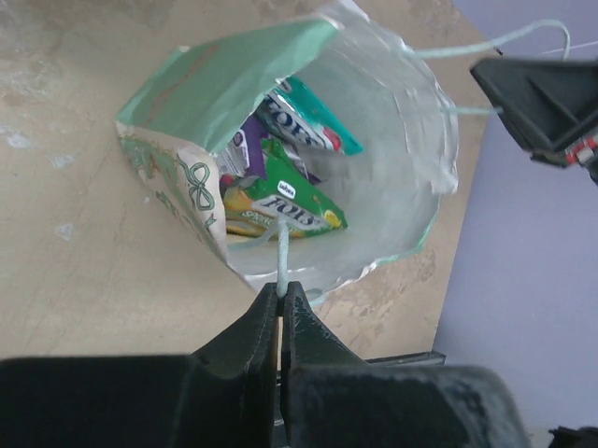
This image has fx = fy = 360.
Would the bag at (416, 131) have to move leftward in the picture to reach its centre?
[A] no
[B] yes
B
If you had to point to where the bag at (416, 131) isn't, would you point right or left of centre?
[A] left
[B] right
A
